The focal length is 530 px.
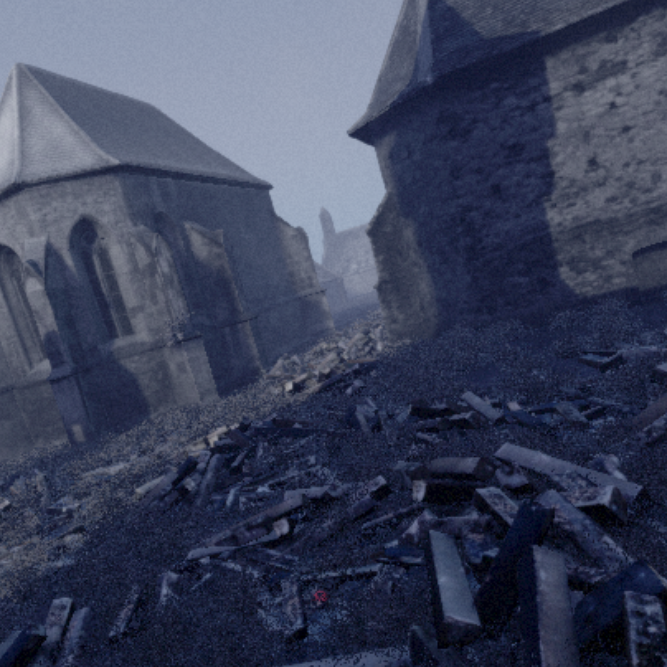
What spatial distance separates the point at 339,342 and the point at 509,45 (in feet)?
33.0

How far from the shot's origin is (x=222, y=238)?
17.4 metres

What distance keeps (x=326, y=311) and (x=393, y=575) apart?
20437 mm

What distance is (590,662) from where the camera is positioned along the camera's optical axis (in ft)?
9.87

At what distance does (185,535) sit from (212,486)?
61.4 inches

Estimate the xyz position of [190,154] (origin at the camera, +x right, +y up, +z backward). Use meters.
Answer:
(-5.73, 7.09, -20.65)

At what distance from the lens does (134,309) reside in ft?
49.9

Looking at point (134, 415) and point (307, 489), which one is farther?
point (134, 415)

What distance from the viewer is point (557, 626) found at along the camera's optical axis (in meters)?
3.11

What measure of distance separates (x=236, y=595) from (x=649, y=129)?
14100 millimetres

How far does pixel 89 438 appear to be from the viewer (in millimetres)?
13403

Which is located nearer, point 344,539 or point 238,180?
point 344,539

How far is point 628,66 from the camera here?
13313 millimetres

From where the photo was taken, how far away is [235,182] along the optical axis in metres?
21.1

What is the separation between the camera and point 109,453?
12.6 m

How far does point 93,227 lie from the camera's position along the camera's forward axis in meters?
14.9

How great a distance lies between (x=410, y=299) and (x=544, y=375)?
8.61 metres

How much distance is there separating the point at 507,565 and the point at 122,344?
13598 millimetres

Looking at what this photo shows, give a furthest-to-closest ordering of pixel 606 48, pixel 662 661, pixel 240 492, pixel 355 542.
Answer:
pixel 606 48 → pixel 240 492 → pixel 355 542 → pixel 662 661

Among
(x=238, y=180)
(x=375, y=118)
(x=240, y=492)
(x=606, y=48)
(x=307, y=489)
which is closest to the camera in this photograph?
(x=307, y=489)

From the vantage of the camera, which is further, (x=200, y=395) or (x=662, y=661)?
(x=200, y=395)

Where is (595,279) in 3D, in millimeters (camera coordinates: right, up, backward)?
(6685, 1371, -14410)

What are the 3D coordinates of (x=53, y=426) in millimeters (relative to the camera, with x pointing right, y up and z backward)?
(-8366, -2782, -14960)
